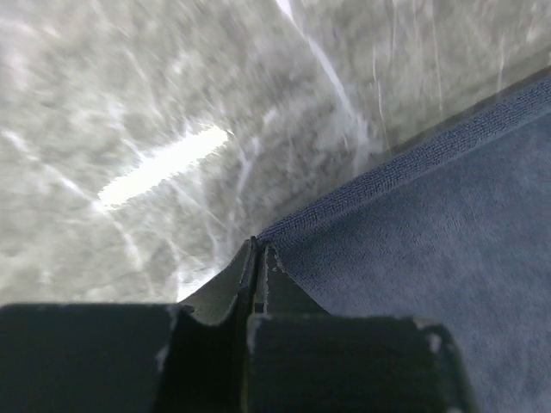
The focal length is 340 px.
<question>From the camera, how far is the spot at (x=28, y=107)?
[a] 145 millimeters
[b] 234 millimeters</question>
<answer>a</answer>
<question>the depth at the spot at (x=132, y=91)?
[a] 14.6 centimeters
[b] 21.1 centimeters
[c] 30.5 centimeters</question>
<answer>a</answer>
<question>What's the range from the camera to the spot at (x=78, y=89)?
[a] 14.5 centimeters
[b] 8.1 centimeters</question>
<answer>a</answer>
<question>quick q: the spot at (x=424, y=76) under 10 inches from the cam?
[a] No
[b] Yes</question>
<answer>b</answer>
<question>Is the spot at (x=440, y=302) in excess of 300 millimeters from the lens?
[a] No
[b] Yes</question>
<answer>a</answer>
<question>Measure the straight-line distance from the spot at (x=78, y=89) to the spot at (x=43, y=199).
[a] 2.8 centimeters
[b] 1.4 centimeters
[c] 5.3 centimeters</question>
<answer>c</answer>
